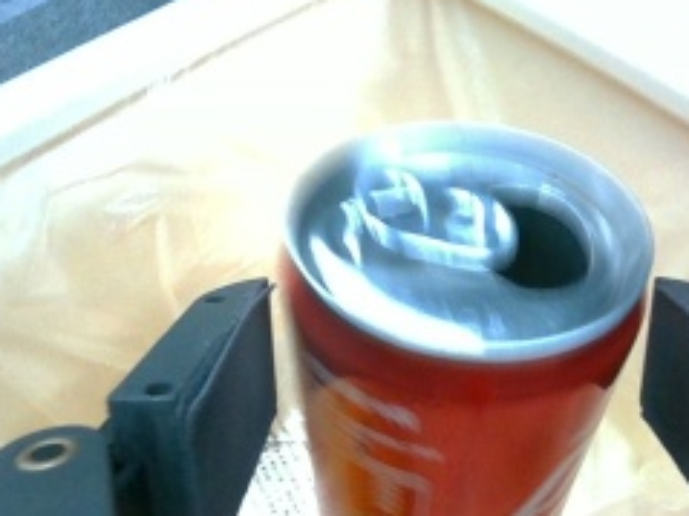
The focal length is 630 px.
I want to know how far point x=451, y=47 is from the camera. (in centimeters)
16.8
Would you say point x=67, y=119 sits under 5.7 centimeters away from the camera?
no
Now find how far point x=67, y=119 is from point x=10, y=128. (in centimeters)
1.1
